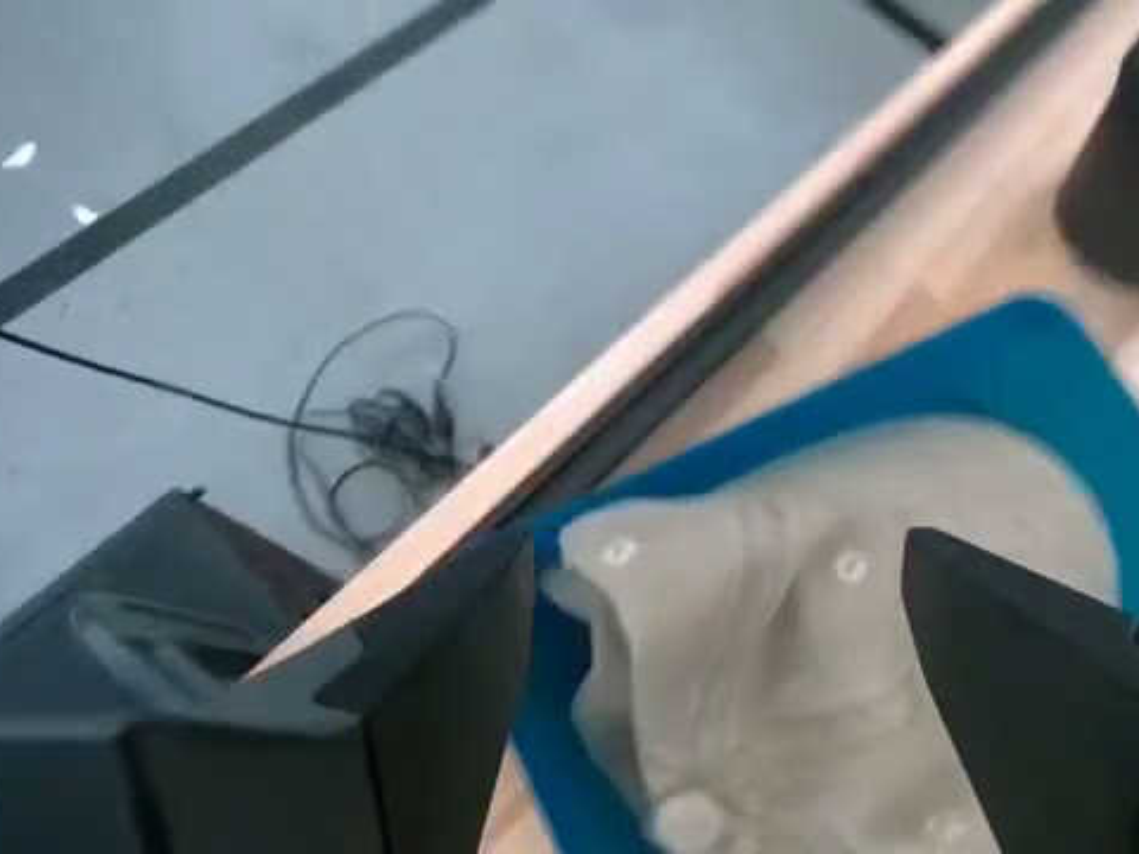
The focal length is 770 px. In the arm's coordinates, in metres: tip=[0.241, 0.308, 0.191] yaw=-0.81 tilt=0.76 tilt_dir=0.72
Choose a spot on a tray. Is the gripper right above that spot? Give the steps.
Tray: at (1076, 383)
Where the gripper would land: (678, 662)
Offset right in the picture ~ 0.166 m
Offset up in the picture ~ 0.118 m
Picture right, in the arm's axes = (cos(yaw), sin(yaw)) = (cos(-0.81), sin(-0.81)) = (0.689, -0.724)
Picture up, in the arm's axes = (-sin(yaw), cos(yaw)) = (0.724, 0.689)
Move = offset right * picture right + offset up * picture up = 0.166 * (0.689, -0.724) + 0.118 * (0.724, 0.689) = (0.200, -0.039) m
Target = tip + move = (0.241, 0.308) + (0.200, -0.039) = (0.441, 0.269) m
Length of the move = sqrt(0.200**2 + (-0.039)**2) = 0.204 m
Lined up (within 0.02 m)? 0.204 >= 0.02, so no
